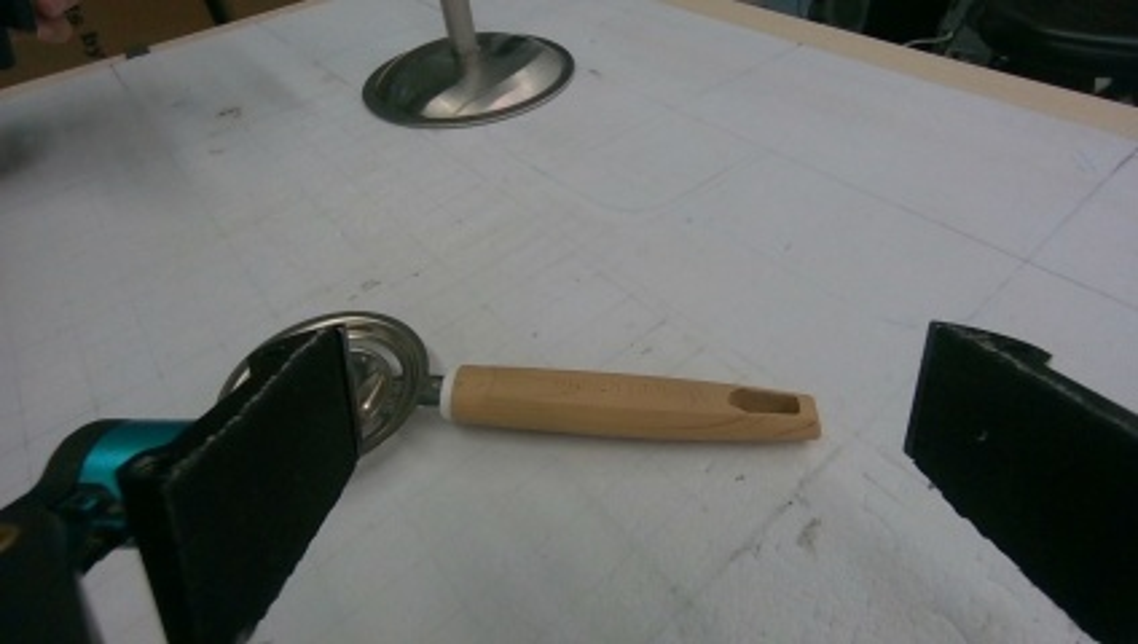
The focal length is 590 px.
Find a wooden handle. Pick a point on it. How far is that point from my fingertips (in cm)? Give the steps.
Where the fingertips would meet: pixel (614, 355), depth ≈ 11.2 cm
Wooden handle: pixel (613, 406), depth ≈ 18.6 cm
Forward = object depth - fingertip depth = 18.6 - 11.2 = 7.4 cm
Right of the fingertips ≈ 0.5 cm
Down from the fingertips ≈ 2.1 cm
Distance = √(forward² + right² + down²) = √(7.4² + 0.5² + 2.1²) = 7.7 cm
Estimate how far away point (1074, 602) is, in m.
0.07
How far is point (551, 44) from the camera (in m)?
0.43
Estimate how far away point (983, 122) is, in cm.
31.5
